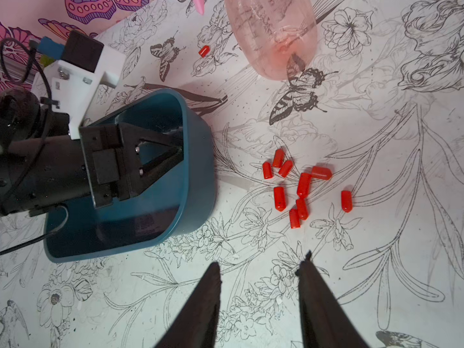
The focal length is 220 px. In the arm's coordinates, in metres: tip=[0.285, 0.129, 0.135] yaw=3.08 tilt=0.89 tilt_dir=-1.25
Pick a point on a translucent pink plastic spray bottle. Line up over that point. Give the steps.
Translucent pink plastic spray bottle: at (270, 14)
Spot straight below the gripper: (318, 253)
Gap right in the picture: about -0.009 m
Gap up in the picture: about 0.188 m
Picture right, in the arm's axes = (cos(yaw), sin(yaw)) = (cos(3.08), sin(3.08)) = (-0.998, 0.062)
Picture up, in the arm's axes = (-sin(yaw), cos(yaw)) = (-0.062, -0.998)
Move = gap right * picture right + gap up * picture up = -0.009 * (-0.998, 0.062) + 0.188 * (-0.062, -0.998) = (-0.003, -0.188) m
New position = tip + move = (0.285, 0.129) + (-0.003, -0.188) = (0.282, -0.059) m
Distance to move = sqrt((-0.003)^2 + (-0.188)^2) = 0.188 m
Lined up before the move (within 0.02 m)? 0.188 >= 0.02, so no
